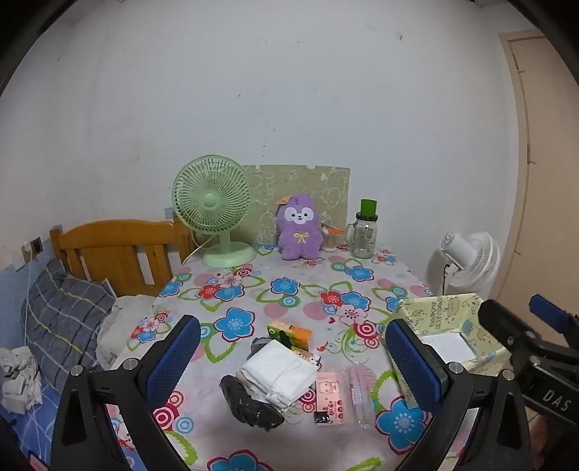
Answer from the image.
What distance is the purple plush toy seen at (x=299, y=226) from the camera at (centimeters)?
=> 68.8
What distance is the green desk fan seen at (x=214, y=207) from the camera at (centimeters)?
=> 53.2
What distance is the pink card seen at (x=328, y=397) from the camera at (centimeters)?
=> 26.4
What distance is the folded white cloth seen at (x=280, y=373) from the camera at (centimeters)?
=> 25.9
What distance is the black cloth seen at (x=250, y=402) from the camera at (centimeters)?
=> 22.3
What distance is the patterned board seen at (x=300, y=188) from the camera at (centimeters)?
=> 76.0
